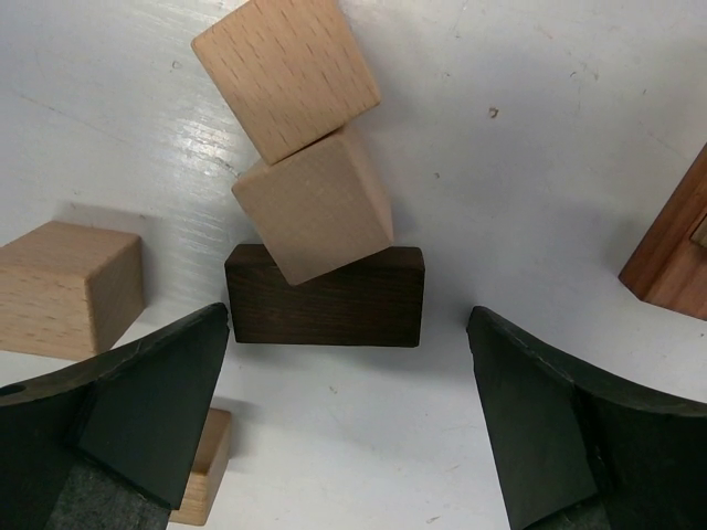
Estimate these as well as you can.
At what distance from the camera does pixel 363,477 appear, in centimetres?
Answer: I'd say 18.8 centimetres.
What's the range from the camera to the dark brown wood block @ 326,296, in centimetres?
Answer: Close to 13.1 centimetres.
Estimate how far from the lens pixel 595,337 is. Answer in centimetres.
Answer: It's roughly 15.2 centimetres from the lens.
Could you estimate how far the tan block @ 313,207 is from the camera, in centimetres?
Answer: About 10.4 centimetres.
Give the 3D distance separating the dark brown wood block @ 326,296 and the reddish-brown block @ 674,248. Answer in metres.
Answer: Straight line: 0.101 metres.
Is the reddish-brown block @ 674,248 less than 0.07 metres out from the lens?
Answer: No.
